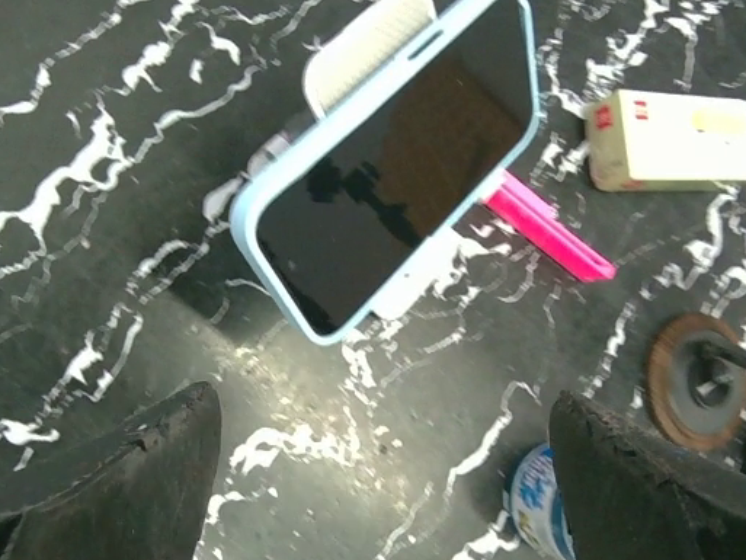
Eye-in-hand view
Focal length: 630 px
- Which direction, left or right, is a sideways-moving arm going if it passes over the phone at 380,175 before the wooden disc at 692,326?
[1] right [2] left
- 1
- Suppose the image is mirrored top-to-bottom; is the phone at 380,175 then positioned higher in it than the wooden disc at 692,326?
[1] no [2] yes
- 1
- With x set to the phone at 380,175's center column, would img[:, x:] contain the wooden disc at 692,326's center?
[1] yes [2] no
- 1
